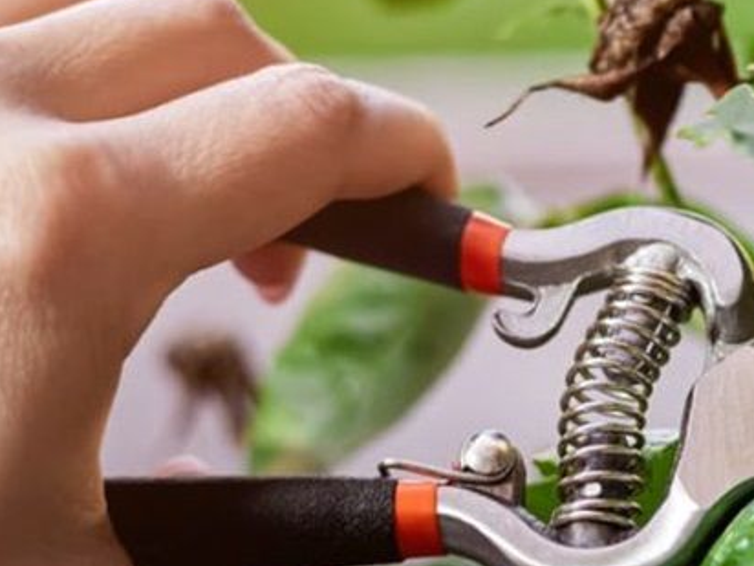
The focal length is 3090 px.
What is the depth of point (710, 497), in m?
0.403
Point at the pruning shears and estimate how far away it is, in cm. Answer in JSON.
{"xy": [749, 431], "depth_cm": 41.2}
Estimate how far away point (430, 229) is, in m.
0.446
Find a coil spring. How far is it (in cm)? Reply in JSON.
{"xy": [617, 398], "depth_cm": 41.1}
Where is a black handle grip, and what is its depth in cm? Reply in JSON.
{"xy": [253, 524], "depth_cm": 41.5}
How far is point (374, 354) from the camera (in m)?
0.500
